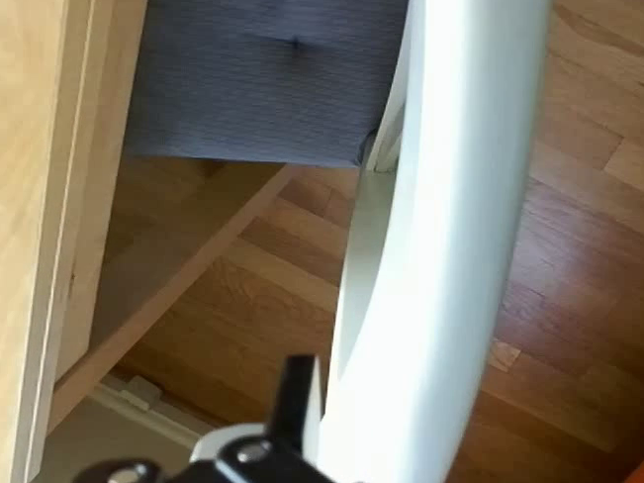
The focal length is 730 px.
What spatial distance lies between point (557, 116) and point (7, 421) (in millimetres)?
841

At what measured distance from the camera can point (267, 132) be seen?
642 mm

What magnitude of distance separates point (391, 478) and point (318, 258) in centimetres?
115.2

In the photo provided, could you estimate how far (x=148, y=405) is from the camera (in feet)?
5.150

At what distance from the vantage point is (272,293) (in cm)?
139.5

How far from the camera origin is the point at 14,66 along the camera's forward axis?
358 millimetres

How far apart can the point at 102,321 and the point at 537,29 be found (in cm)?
58.7

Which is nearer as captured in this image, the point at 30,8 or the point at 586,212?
the point at 30,8

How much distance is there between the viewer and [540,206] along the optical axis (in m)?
1.120

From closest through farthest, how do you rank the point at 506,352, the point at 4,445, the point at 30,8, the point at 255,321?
1. the point at 30,8
2. the point at 4,445
3. the point at 506,352
4. the point at 255,321

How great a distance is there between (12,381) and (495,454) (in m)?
1.093

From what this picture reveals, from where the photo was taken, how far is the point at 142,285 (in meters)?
0.710

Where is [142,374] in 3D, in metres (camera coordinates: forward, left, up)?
(1.610, 0.391, -0.294)

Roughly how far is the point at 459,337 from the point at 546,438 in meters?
1.270

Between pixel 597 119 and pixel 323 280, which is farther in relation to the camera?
pixel 323 280

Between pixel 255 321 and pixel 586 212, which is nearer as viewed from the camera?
pixel 586 212

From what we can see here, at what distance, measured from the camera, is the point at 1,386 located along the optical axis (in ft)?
1.578

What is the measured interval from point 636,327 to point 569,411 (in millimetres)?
215

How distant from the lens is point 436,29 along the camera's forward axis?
127mm

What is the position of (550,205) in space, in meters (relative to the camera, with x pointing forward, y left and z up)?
(1.112, -0.356, 0.056)

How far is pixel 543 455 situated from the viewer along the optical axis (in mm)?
1332

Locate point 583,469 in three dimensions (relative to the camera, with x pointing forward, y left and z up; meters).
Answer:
(1.311, -0.493, -0.430)

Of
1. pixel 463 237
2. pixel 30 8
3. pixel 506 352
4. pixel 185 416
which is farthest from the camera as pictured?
pixel 185 416
